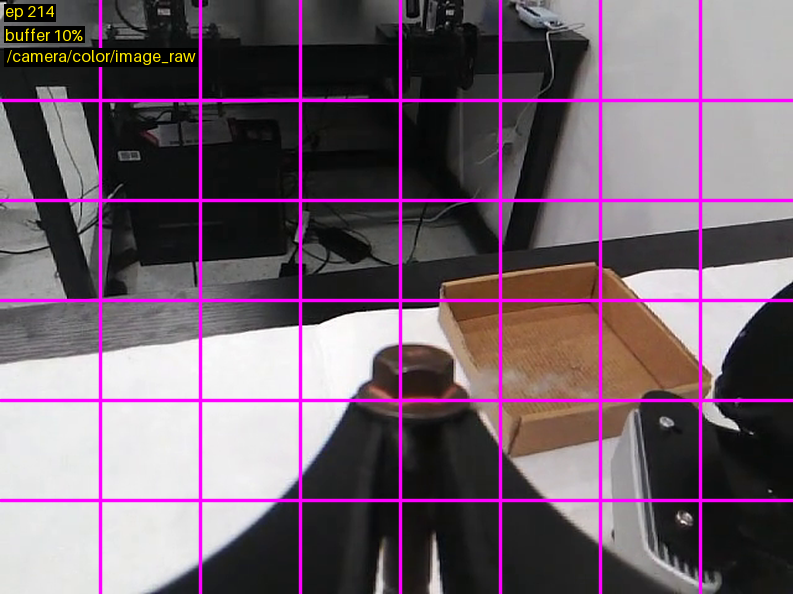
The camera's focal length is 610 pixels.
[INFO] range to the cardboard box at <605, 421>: 0.429 metres
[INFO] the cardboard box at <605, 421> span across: 0.170 metres
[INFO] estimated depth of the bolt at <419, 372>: 0.108 metres
